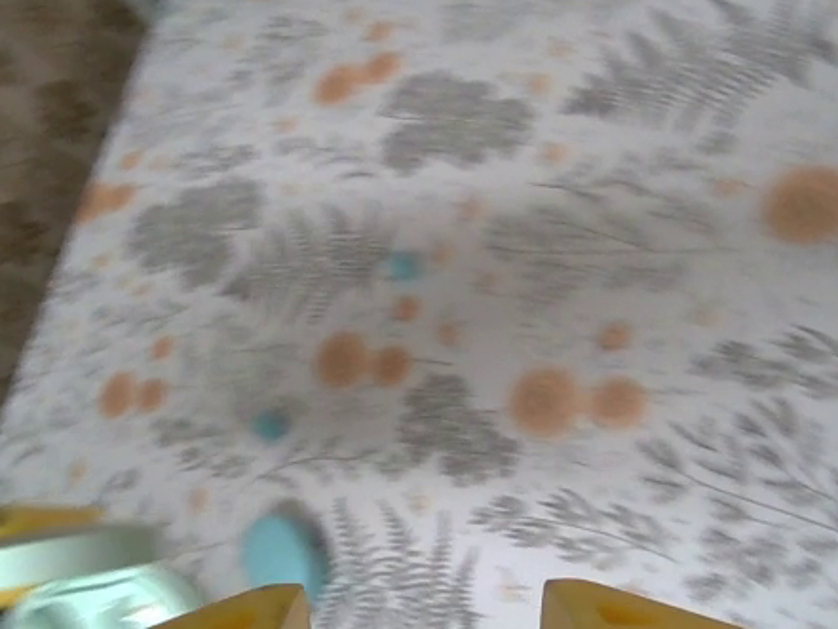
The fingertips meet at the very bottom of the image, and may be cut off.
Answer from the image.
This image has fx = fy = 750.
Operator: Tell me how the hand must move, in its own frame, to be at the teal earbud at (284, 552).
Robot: 7.7cm left, 23.0cm down, 27.1cm forward
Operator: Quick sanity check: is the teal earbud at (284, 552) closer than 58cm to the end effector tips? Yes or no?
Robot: Yes
